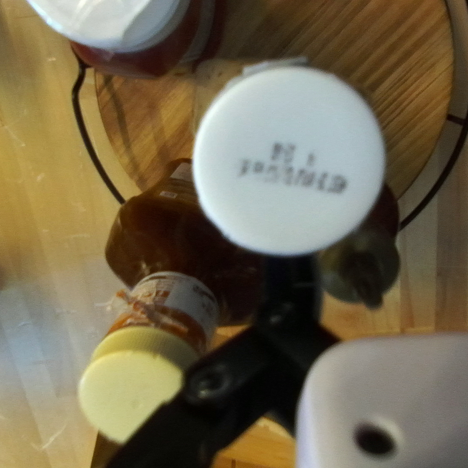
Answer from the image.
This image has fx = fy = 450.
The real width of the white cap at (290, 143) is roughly 4 cm.
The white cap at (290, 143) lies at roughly 9 cm from the camera.
